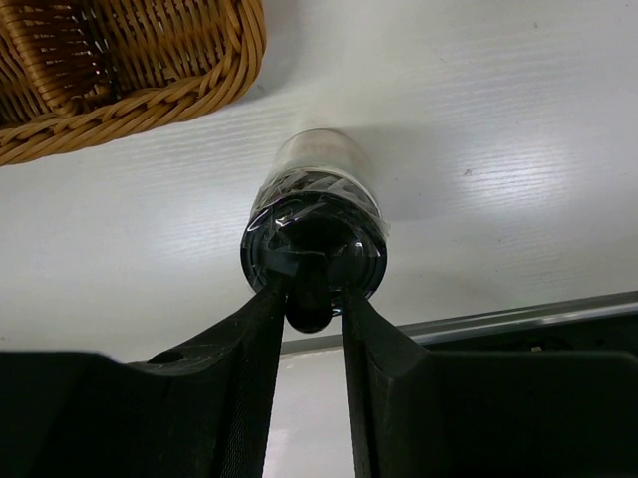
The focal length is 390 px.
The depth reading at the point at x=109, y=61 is 22 cm.
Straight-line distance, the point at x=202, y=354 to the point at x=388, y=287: 23 cm.
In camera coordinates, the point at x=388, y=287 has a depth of 30 cm.
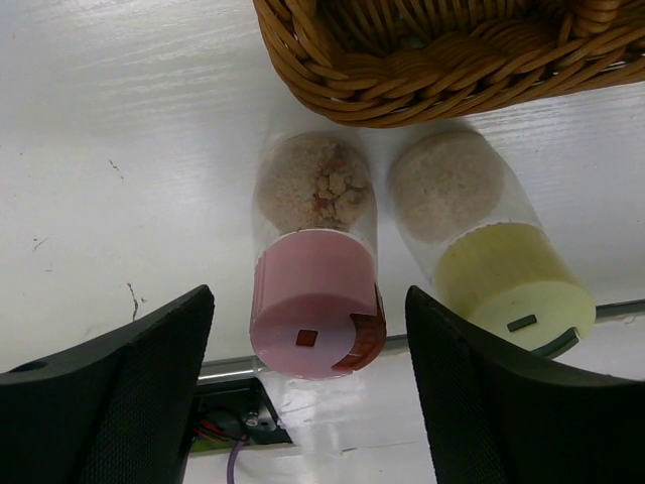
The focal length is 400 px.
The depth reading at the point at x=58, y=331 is 28 cm.
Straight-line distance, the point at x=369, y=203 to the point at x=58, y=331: 24 cm.
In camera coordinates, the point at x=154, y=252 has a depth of 24 cm.
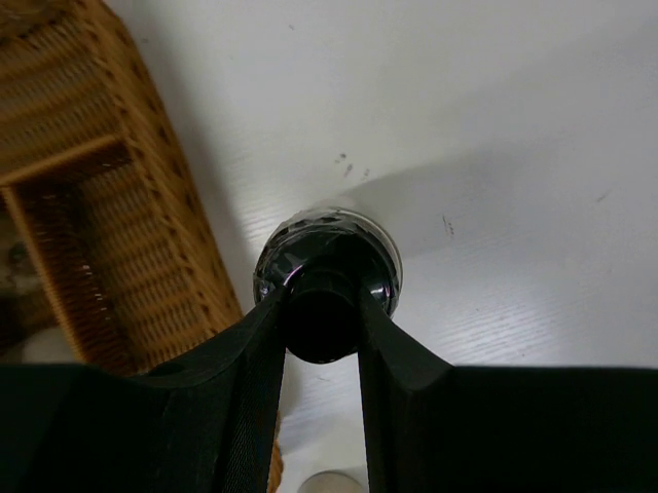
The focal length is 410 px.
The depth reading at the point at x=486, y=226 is 31 cm.
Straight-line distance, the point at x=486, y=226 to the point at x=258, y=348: 26 cm.
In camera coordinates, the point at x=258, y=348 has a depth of 9 cm.
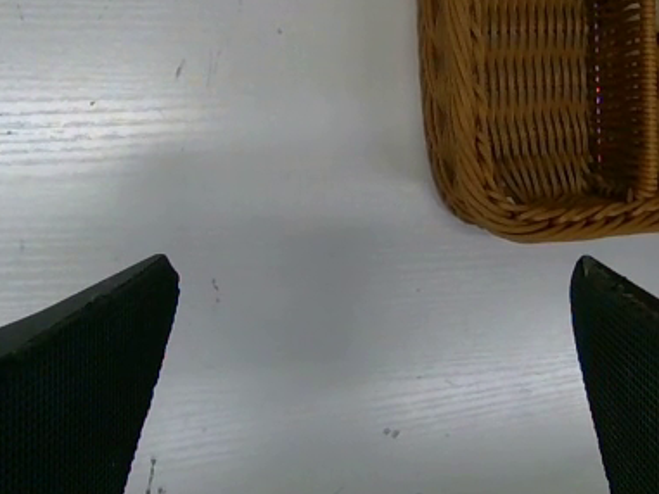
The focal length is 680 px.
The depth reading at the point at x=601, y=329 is 12 cm.
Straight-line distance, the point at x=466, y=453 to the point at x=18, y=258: 24 cm.
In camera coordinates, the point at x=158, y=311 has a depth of 14 cm.
